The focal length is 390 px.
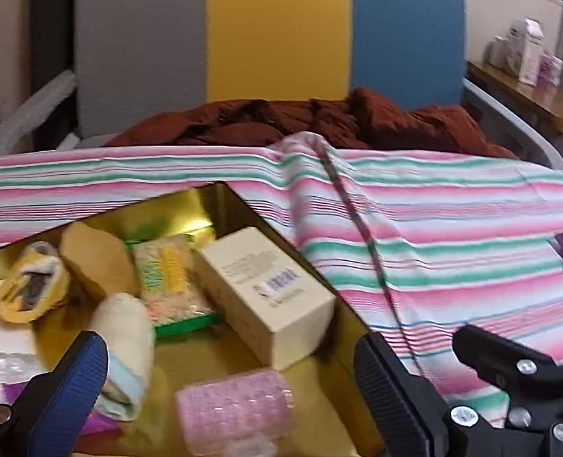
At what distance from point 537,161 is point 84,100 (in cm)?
118.5

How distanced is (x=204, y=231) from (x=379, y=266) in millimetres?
173

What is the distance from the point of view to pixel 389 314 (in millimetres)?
317

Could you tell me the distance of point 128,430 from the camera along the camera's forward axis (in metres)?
0.218

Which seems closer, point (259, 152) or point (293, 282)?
point (293, 282)

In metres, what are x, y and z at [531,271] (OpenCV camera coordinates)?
(0.293, 0.049, 0.386)

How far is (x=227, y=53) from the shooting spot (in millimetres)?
935

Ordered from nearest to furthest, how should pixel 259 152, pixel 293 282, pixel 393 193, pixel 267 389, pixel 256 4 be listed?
pixel 267 389 → pixel 293 282 → pixel 393 193 → pixel 259 152 → pixel 256 4

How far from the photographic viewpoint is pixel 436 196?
484 millimetres

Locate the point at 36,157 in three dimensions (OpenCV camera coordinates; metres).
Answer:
(-0.371, -0.111, 0.503)

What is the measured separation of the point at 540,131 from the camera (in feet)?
3.087

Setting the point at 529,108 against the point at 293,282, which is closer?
the point at 293,282

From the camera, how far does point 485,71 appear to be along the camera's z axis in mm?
1175

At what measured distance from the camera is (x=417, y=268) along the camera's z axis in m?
0.367

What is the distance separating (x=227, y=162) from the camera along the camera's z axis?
1.643ft

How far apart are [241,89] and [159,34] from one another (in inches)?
10.55

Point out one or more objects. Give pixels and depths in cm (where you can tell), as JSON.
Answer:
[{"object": "cream box", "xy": [267, 293], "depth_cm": 25.4}, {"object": "gold tray", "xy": [323, 430], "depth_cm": 23.5}, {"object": "snack pack", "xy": [169, 277], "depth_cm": 30.1}, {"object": "pink hair roller", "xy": [235, 410], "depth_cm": 20.0}, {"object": "side shelf", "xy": [555, 103]}, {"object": "rolled sock", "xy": [128, 347], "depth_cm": 21.2}]

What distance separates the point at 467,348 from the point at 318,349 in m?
0.150
